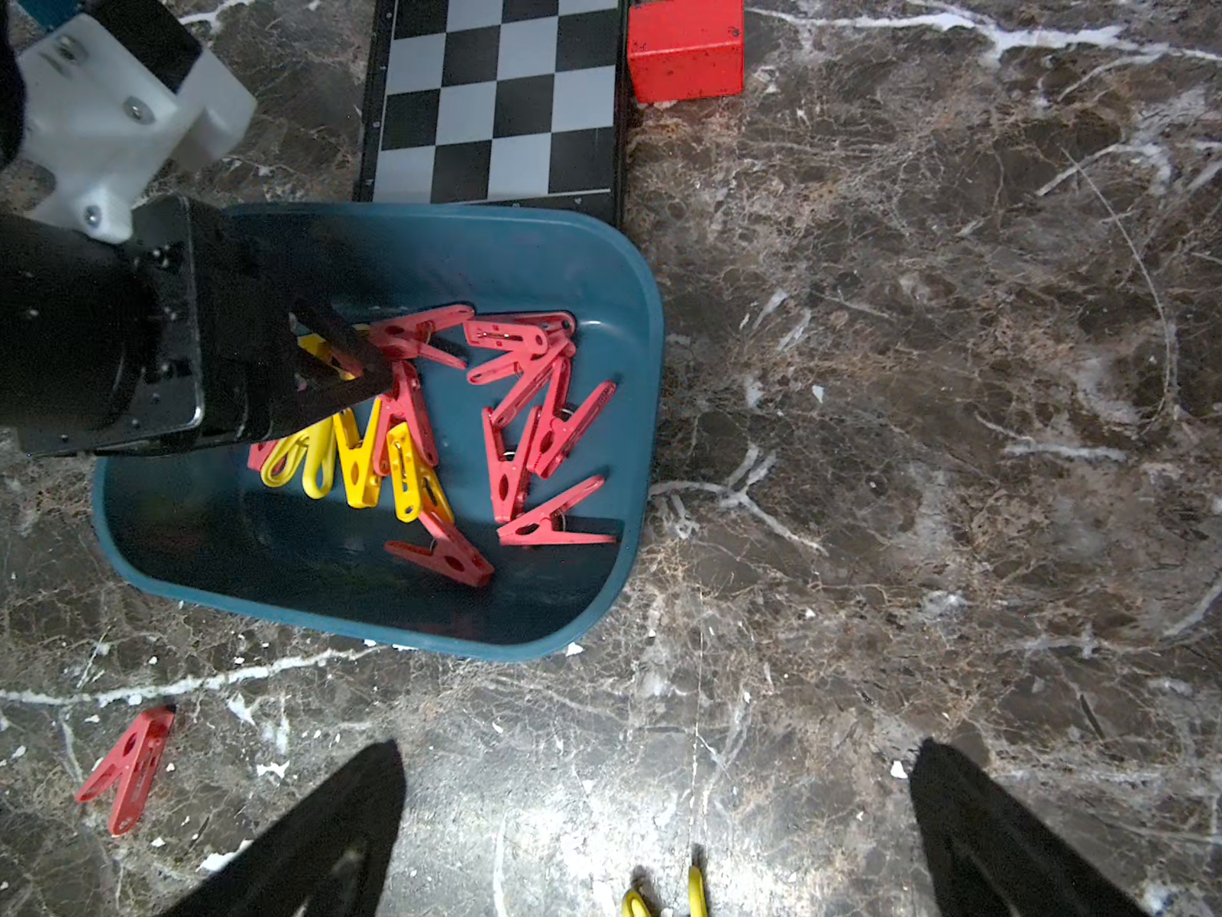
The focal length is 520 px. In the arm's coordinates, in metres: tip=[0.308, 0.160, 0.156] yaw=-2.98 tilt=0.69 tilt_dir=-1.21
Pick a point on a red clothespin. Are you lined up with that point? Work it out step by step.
Red clothespin: pixel (129, 766)
Going straight down, the gripper lands at: (707, 659)
Offset right in the image ≈ -0.293 m
Offset up in the image ≈ -0.055 m
Image right, in the arm's axes = (cos(yaw), sin(yaw)) = (cos(-2.98), sin(-2.98)) = (-0.987, -0.161)
Image up, in the arm's axes = (-sin(yaw), cos(yaw)) = (0.161, -0.987)
Move = offset right × image right + offset up × image up = -0.293 × (-0.987, -0.161) + (-0.055) × (0.161, -0.987) = (0.280, 0.101) m
New position = tip + move = (0.308, 0.160) + (0.280, 0.101) = (0.588, 0.261) m
Length of the move = √(0.280² + 0.101²) = 0.298 m
Lined up (within 0.02 m)? 0.298 ≥ 0.02, so no
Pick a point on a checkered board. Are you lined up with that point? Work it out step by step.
Checkered board: pixel (496, 81)
Going straight down, the gripper lands at: (707, 659)
Offset right in the image ≈ -0.103 m
Offset up in the image ≈ 0.270 m
Image right, in the arm's axes = (cos(yaw), sin(yaw)) = (cos(-2.98), sin(-2.98)) = (-0.987, -0.161)
Image up, in the arm's axes = (-sin(yaw), cos(yaw)) = (0.161, -0.987)
Move = offset right × image right + offset up × image up = -0.103 × (-0.987, -0.161) + 0.270 × (0.161, -0.987) = (0.145, -0.250) m
New position = tip + move = (0.308, 0.160) + (0.145, -0.250) = (0.453, -0.090) m
Length of the move = √(0.145² + (-0.250)²) = 0.289 m
Lined up (within 0.02 m)? 0.289 ≥ 0.02, so no
